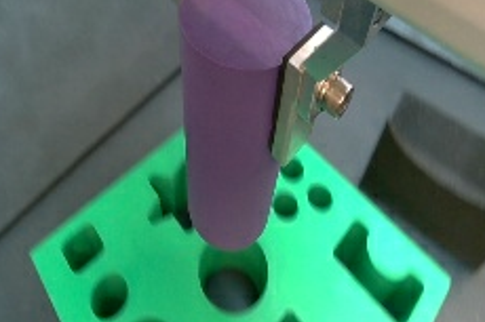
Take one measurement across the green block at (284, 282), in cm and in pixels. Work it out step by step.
Real size ~ 30.5 cm
Edge pixels: (45, 282), (448, 282)
Size in pixels = 448 - 45 = 403 px
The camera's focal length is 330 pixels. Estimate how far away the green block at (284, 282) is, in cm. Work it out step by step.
Depth = focal length * real size / size in pixels = 330 * 30.5 / 403 = 25.0 cm
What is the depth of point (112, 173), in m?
0.357
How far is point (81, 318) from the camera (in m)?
0.231
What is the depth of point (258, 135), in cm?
12.8
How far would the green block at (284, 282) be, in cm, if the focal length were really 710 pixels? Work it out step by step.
Depth = focal length * real size / size in pixels = 710 * 30.5 / 403 = 53.7 cm
